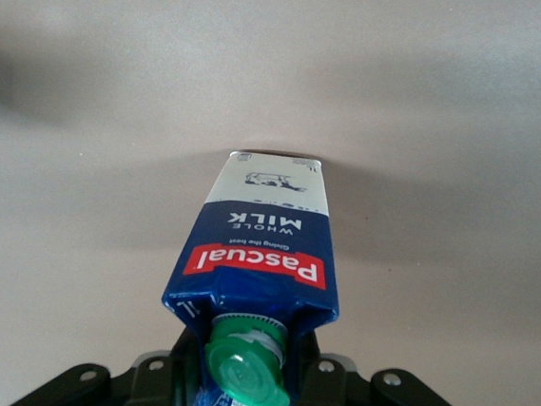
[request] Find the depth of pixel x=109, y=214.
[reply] 35.7 cm
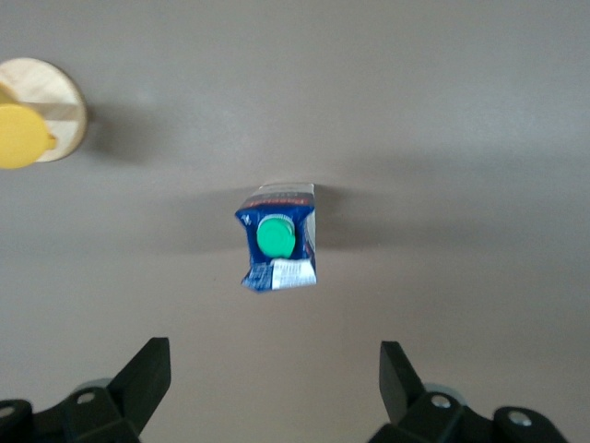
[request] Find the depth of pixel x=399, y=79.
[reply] 46.1 cm
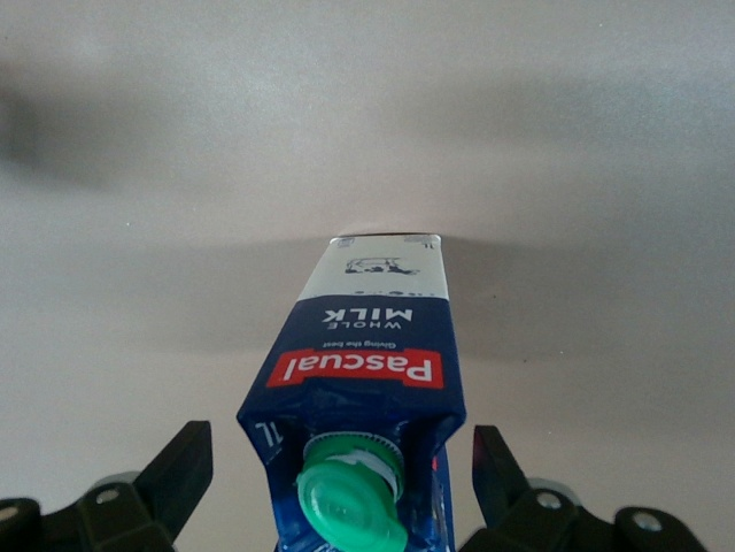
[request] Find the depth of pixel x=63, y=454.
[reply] 40.7 cm
